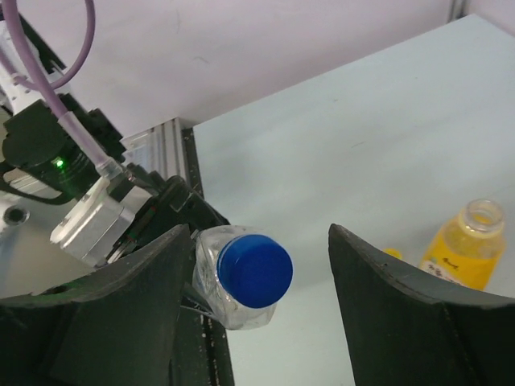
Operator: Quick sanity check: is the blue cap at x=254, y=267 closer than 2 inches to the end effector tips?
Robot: yes
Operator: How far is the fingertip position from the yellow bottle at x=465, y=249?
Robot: 8.4 inches
